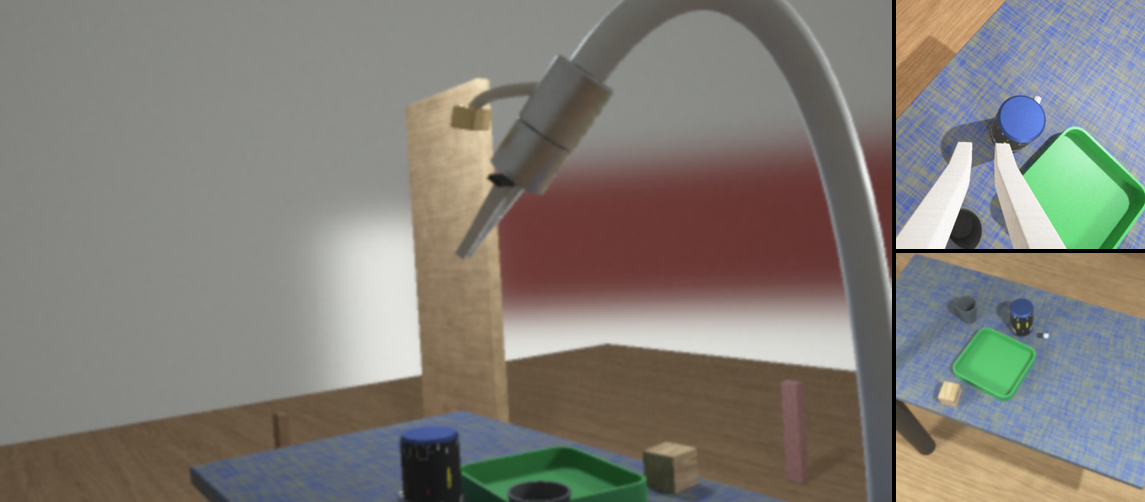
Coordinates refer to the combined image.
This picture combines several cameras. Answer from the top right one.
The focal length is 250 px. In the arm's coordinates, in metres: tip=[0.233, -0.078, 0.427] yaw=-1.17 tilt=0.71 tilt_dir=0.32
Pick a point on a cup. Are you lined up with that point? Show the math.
Cup: pixel (966, 230)
Spot straight below the gripper: (967, 180)
Error right in the picture ≈ 0.002 m
Error up in the picture ≈ -0.082 m
Picture right, in the arm's axes = (cos(yaw), sin(yaw)) = (cos(-1.17), sin(-1.17)) = (0.390, -0.921)
Picture up, in the arm's axes = (-sin(yaw), cos(yaw)) = (0.921, 0.390)
Move = error right · picture right + error up · picture up = 0.002 · (0.390, -0.921) + (-0.082) · (0.921, 0.390) = (-0.075, -0.034) m
Goal = tip + move = (0.233, -0.078) + (-0.075, -0.034) = (0.158, -0.112) m
Distance to move = √((-0.075)² + (-0.034)²) = 0.082 m
Lined up (within 0.02 m)? 0.082 ≥ 0.02, so no
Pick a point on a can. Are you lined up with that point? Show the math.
Can: pixel (1018, 122)
Spot straight below the gripper: (967, 180)
Error right in the picture ≈ 0.066 m
Error up in the picture ≈ 0.081 m
Picture right, in the arm's axes = (cos(yaw), sin(yaw)) = (cos(-1.17), sin(-1.17)) = (0.390, -0.921)
Picture up, in the arm's axes = (-sin(yaw), cos(yaw)) = (0.921, 0.390)
Move = error right · picture right + error up · picture up = 0.066 · (0.390, -0.921) + 0.081 · (0.921, 0.390) = (0.100, -0.029) m
Goal = tip + move = (0.233, -0.078) + (0.100, -0.029) = (0.333, -0.107) m
Distance to move = √(0.100² + (-0.029)²) = 0.104 m
Lined up (within 0.02 m)? 0.104 ≥ 0.02, so no
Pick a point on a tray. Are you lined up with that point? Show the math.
Tray: pixel (1085, 191)
Spot straight below the gripper: (967, 180)
Error right in the picture ≈ 0.217 m
Error up in the picture ≈ -0.011 m
Picture right, in the arm's axes = (cos(yaw), sin(yaw)) = (cos(-1.17), sin(-1.17)) = (0.390, -0.921)
Picture up, in the arm's axes = (-sin(yaw), cos(yaw)) = (0.921, 0.390)
Move = error right · picture right + error up · picture up = 0.217 · (0.390, -0.921) + (-0.011) · (0.921, 0.390) = (0.074, -0.204) m
Goal = tip + move = (0.233, -0.078) + (0.074, -0.204) = (0.307, -0.282) m
Distance to move = √(0.074² + (-0.204)²) = 0.217 m
Lined up (within 0.02 m)? 0.217 ≥ 0.02, so no
